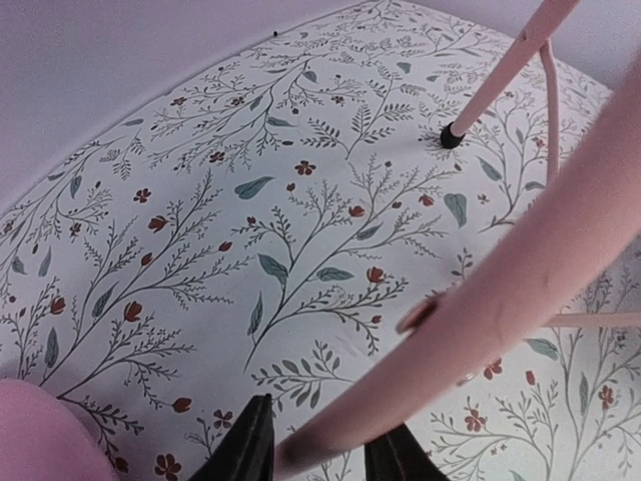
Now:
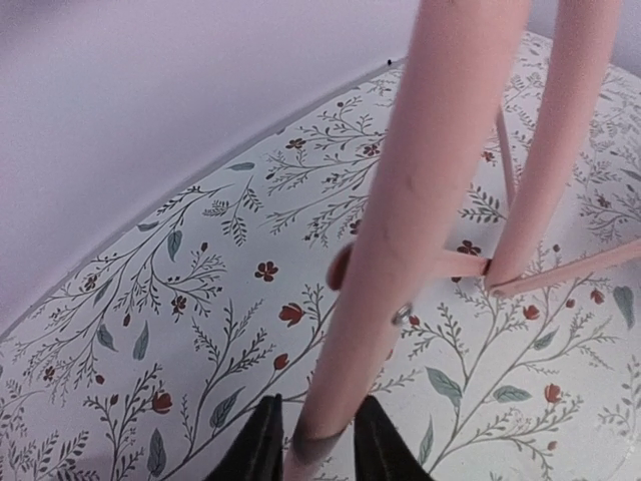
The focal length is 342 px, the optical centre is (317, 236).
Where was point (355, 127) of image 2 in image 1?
[228, 85]
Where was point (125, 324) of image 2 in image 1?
[34, 252]
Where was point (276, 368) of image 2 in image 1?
[143, 264]
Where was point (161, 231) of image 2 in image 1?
[66, 178]
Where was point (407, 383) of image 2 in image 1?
[242, 267]
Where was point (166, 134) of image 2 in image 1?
[73, 99]
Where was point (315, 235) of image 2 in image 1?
[182, 166]
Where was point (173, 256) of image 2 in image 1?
[74, 194]
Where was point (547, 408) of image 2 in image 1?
[369, 287]
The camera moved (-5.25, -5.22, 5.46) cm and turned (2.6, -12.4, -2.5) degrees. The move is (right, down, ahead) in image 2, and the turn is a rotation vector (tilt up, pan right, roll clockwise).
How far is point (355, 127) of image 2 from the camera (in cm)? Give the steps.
Match in image 1: (228, 85)
Lens distortion: too large to triangulate
Estimated depth: about 32.8 cm
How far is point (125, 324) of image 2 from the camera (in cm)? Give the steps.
Match in image 1: (34, 252)
Lens distortion: too large to triangulate
Estimated depth: about 23.1 cm
